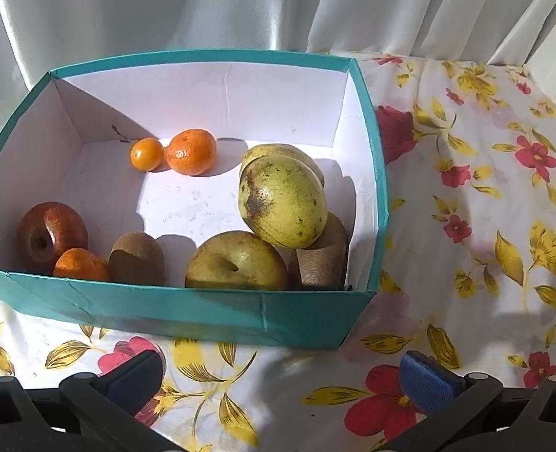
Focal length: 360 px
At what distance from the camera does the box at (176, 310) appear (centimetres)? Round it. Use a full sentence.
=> Judging by eye, the box at (176, 310) is 19 cm from the camera.
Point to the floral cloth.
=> (518, 229)
